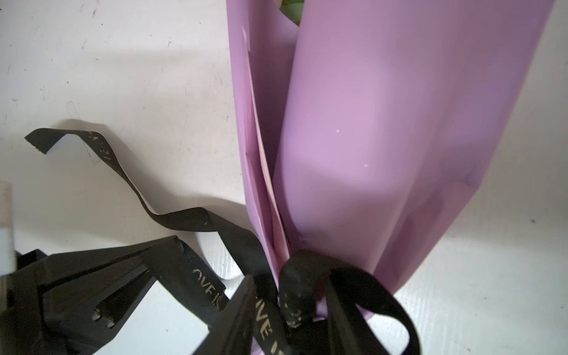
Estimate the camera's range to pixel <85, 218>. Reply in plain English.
Relative to the camera, pixel <85, 218> sits at a depth of 248 mm.

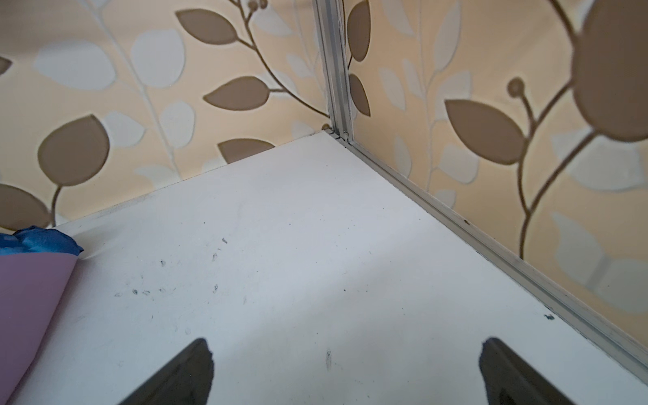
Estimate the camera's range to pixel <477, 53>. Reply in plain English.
Relative to the camera, pixel <477, 53> sits at a depth of 265 mm.

